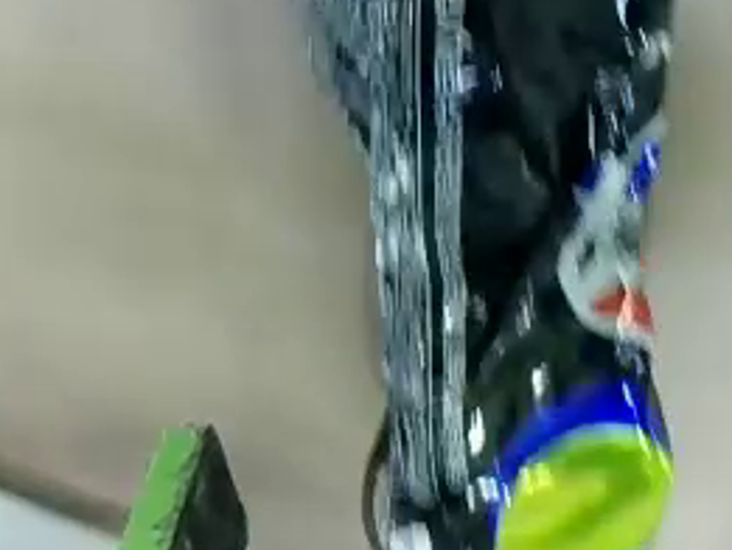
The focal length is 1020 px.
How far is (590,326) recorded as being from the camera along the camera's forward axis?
0.15 m

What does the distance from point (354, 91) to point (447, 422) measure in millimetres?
51

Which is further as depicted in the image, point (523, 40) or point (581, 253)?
point (581, 253)

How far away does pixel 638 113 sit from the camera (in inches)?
5.09

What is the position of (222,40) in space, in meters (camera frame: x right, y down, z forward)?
(-0.026, -0.041, 0.177)

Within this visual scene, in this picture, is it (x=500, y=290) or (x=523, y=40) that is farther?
(x=500, y=290)

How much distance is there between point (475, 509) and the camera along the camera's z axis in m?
0.15

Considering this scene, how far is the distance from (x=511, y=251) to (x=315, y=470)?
10.5 cm

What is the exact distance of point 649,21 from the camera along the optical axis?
0.401 ft

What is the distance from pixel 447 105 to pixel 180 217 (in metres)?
0.09

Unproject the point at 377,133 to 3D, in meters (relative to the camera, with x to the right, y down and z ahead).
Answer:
(0.001, -0.018, 0.129)

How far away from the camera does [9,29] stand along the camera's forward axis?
0.587 feet

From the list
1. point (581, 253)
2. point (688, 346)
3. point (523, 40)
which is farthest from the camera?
point (688, 346)

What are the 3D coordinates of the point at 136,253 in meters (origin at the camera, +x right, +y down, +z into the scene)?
(-0.046, -0.004, 0.200)

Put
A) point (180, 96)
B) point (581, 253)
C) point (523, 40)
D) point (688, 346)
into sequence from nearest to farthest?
point (523, 40) < point (581, 253) < point (180, 96) < point (688, 346)

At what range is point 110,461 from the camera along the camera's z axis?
8.98 inches

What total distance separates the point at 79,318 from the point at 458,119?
0.12m

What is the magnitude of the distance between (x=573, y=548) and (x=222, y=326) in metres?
0.09

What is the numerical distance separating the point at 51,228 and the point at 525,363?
10.3cm

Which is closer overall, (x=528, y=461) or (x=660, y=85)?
(x=660, y=85)

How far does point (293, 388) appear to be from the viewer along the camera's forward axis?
0.702ft

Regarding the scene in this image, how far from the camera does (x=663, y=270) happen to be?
0.20m

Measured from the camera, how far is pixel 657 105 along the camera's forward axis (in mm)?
131
